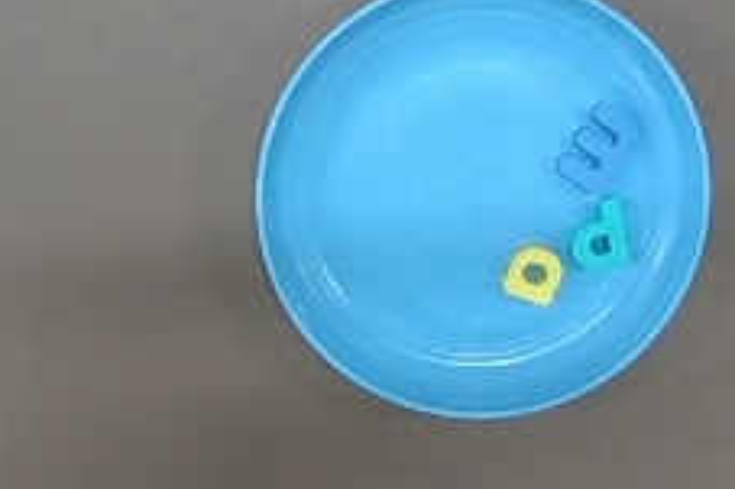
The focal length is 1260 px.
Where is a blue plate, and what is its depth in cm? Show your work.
Pixel: (487, 179)
Edge pixels: (257, 195), (707, 195)
Span in pixels = 707 - 257 = 450 px
True span ≈ 19.6 cm
Distance = focal length · true span / span in pixels = 1260 · 19.6 / 450 = 54.9 cm
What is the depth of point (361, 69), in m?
0.546
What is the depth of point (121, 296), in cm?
57.5
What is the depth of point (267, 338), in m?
0.580
